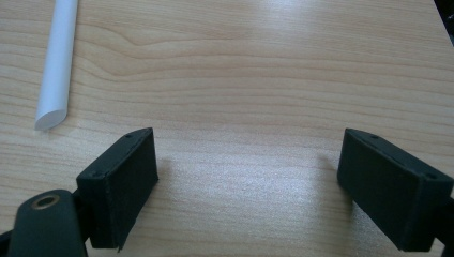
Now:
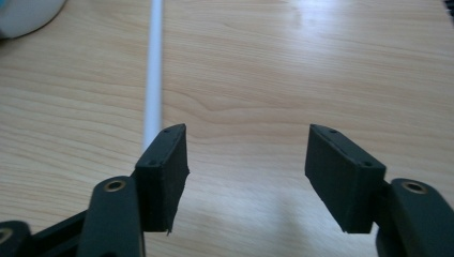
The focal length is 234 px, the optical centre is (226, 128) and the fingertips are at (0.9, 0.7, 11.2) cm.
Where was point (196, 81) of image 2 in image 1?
[120, 14]
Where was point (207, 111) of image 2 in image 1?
[131, 46]
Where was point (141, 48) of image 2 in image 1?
out of view
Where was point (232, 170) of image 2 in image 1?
[157, 109]
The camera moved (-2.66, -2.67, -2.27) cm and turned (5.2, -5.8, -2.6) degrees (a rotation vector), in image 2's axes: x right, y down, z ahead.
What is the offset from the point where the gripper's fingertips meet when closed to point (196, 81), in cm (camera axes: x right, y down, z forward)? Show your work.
Same point in image 1: (120, 14)
Lens distortion: small
Corrected for the turn = (120, 14) rotated by (-5.2, 5.8, 2.6) degrees = (155, 39)
Disparity in y = 39 - 81 = -42 px
Pixels from centre = 39 - 128 = -89 px
Depth = (focal length * move down - pixels from centre * move ahead) / disparity = (234 * (-2.67) - (-89) * (-2.27)) / (-42) = (-624.78 - 202.03) / (-42) = -826.81 / (-42) = 19.7 cm
Right of the camera = (x - centre x) * depth / focal length = (196 - 226) * 19.7 / 234 = -2.5 cm
Down from the camera = (y - centre y) * depth / focal length = (81 - 128) * 19.7 / 234 = -4.0 cm
Offset = (right, down, depth) - fingertips = (-2.5, -4.0, 19.7) - (0.9, 0.7, 11.2) = (-3.4, -4.7, 8.5) cm
Is that point where the fingertips would close? no
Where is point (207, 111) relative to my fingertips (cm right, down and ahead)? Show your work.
Same point in image 1: (131, 46)
Lens distortion: small
Corrected for the turn = (131, 46) rotated by (-5.2, 5.8, 2.6) degrees = (163, 68)
Disparity in x = 163 - 207 = -44 px
Pixels from centre = 163 - 226 = -63 px
Depth = (focal length * move right - pixels from centre * move ahead) / disparity = (234 * (-2.66) - (-63) * (-2.27)) / (-44) = (-622.44 - 143.01) / (-44) = -765.45 / (-44) = 17.4 cm
Right of the camera = (x - centre x) * depth / focal length = (207 - 226) * 17.4 / 234 = -1.4 cm
Down from the camera = (y - centre y) * depth / focal length = (111 - 128) * 17.4 / 234 = -1.3 cm
Offset = (right, down, depth) - fingertips = (-1.4, -1.3, 17.4) - (0.9, 0.7, 11.2) = (-2.3, -2.0, 6.2) cm
Is that point where the fingertips would close? no
